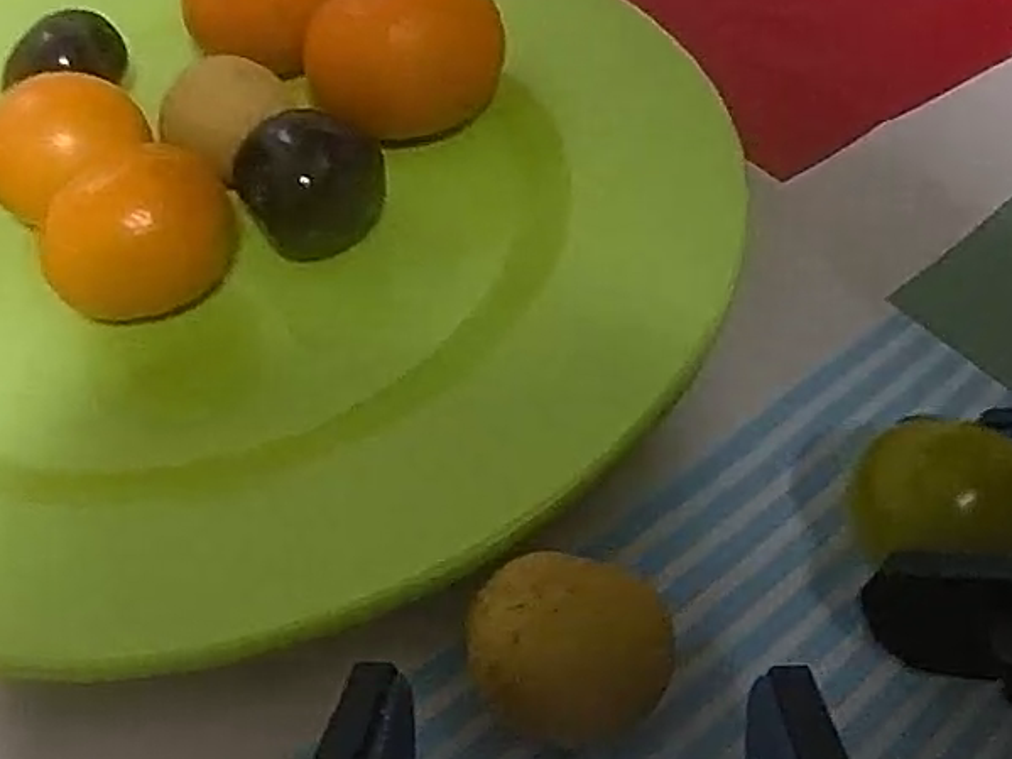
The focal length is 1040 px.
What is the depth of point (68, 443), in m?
0.157
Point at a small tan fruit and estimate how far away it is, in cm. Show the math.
Pixel: (568, 636)
Edge pixels: (467, 631), (670, 671)
Size in the image = sqrt((670 - 467)^2 + (671 - 631)^2) = 207 px
Actual size ≈ 2.6 cm
Distance = focal length * actual size / size in the image = 1040 * 2.6 / 207 = 13.1 cm
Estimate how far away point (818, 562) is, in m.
0.159
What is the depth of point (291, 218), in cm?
17.6
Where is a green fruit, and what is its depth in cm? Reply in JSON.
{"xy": [933, 482], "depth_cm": 13.4}
